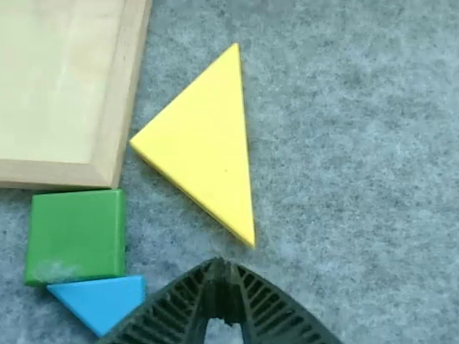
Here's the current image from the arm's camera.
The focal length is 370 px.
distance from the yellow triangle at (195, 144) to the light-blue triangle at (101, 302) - 7.0 centimeters
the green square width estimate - 3.5 centimeters
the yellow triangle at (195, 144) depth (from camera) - 15.4 centimeters
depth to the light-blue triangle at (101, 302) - 13.5 centimeters
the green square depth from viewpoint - 14.3 centimeters
